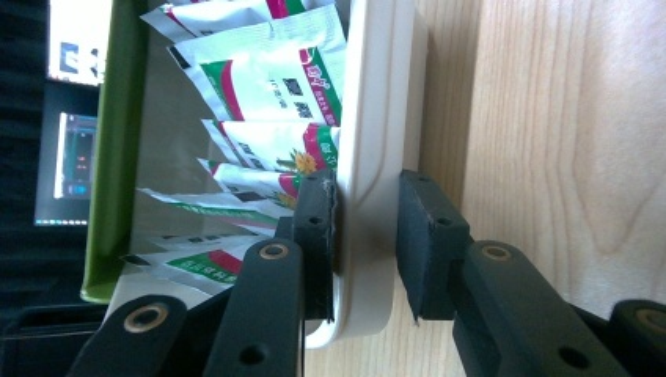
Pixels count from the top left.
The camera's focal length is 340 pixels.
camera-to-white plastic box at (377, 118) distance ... 9.8 cm.
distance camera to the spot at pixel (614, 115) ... 8.9 cm.
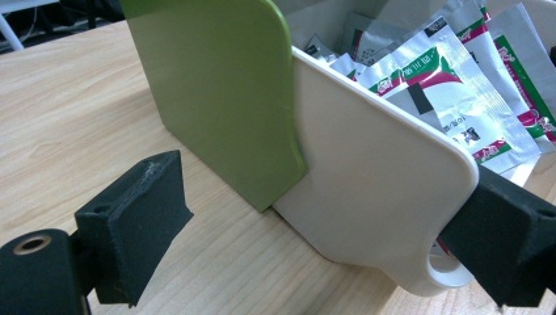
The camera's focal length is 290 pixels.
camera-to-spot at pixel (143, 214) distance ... 7.3 cm.
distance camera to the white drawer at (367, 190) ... 9.2 cm.
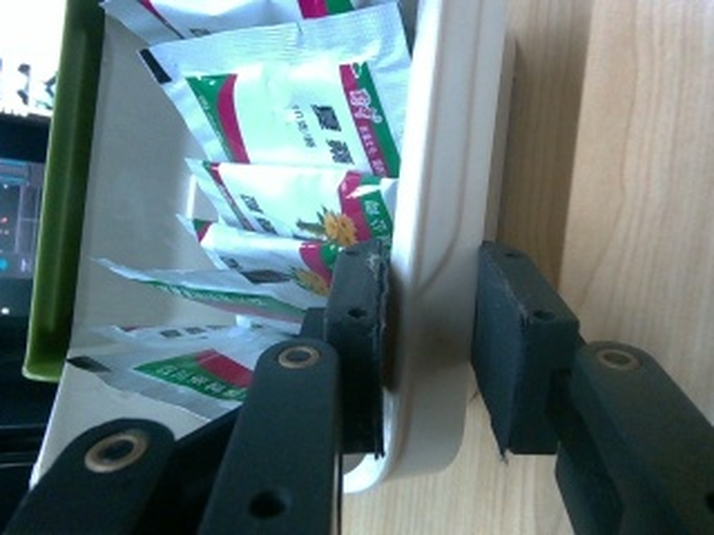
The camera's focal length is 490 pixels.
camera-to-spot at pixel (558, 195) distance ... 13.0 cm.
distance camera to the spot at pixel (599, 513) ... 6.1 cm.
